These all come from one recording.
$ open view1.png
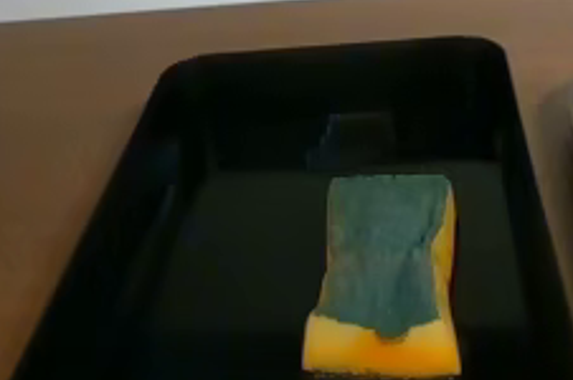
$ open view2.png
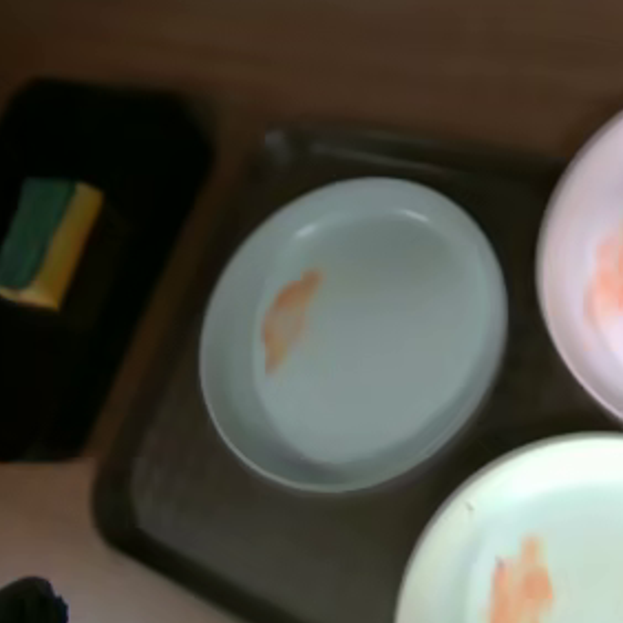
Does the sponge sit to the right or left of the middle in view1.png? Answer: Right.
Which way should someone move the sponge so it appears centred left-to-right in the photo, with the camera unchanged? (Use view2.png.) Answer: Right.
